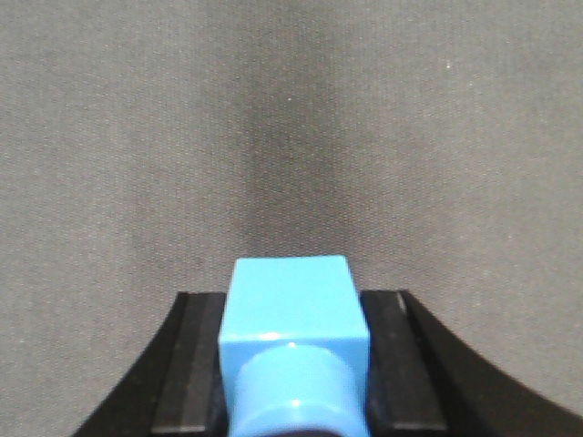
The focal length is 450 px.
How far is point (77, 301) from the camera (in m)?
0.233
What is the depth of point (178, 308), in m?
0.100
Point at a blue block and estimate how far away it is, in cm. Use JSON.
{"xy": [294, 339], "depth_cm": 8.1}
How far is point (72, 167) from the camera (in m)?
0.240
